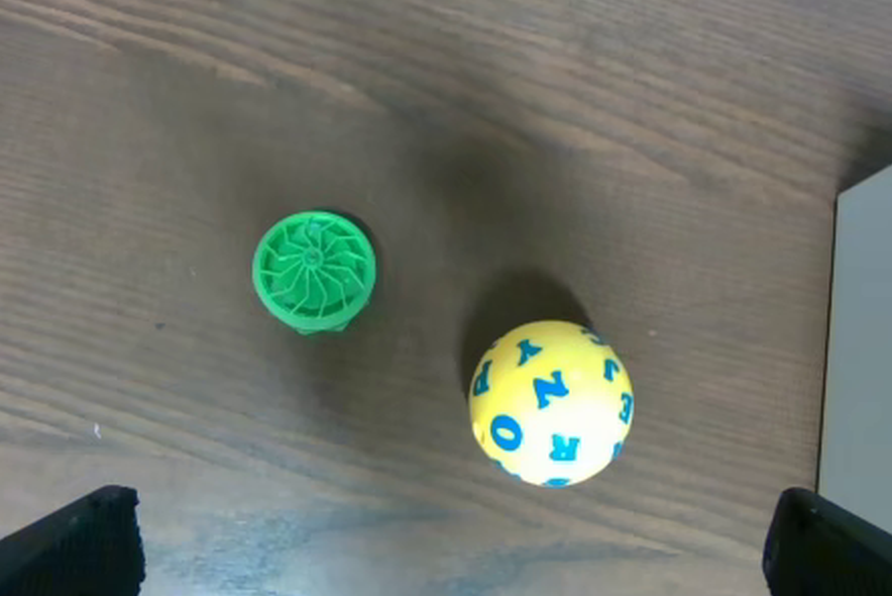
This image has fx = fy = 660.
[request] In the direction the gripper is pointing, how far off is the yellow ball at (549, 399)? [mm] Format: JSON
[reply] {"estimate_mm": 127}
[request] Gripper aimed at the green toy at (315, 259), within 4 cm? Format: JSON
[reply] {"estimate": false}
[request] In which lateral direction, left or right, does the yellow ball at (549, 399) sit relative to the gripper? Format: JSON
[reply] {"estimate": "right"}
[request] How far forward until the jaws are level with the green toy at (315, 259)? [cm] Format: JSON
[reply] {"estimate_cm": 18.6}
